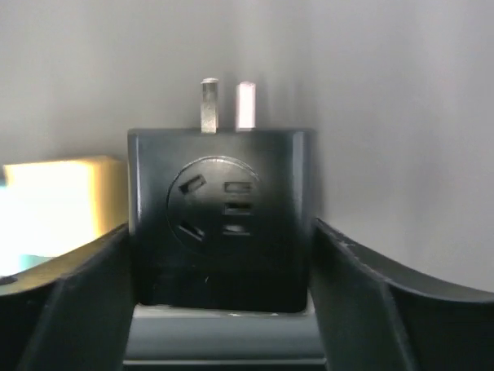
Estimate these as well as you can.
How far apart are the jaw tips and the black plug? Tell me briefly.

That's about 5.3 centimeters.

